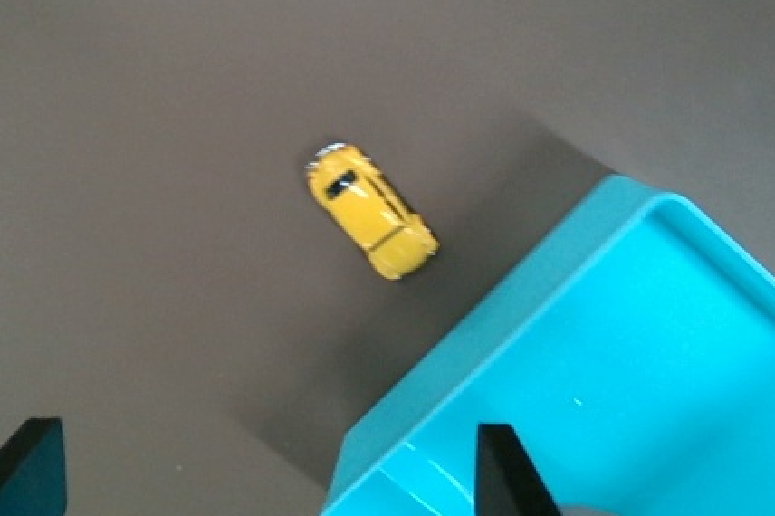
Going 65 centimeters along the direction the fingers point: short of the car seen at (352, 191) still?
no
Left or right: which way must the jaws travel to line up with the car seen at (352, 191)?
right
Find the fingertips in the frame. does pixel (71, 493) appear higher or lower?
lower
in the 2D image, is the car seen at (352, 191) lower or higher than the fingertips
higher
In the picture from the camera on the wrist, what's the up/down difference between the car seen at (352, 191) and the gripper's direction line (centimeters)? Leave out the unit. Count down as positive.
-1.7
